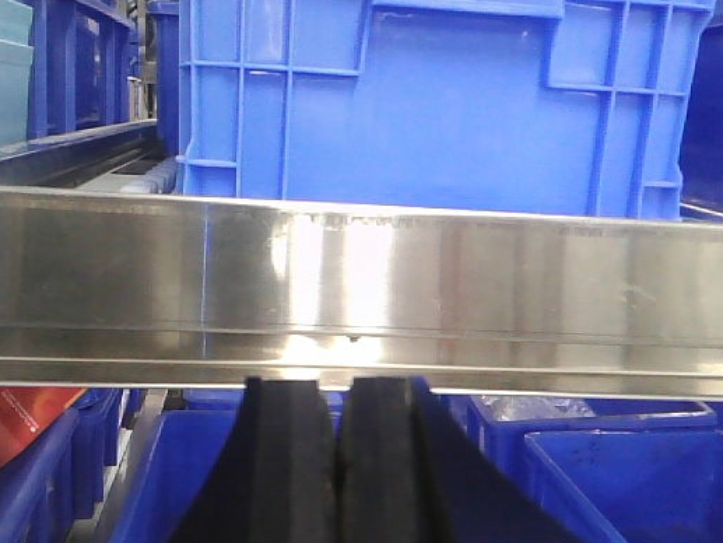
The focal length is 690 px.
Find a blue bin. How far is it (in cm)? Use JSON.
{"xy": [444, 79], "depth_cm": 39.5}
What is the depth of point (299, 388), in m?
0.109
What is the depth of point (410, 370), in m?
0.362
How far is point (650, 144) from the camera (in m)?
0.418
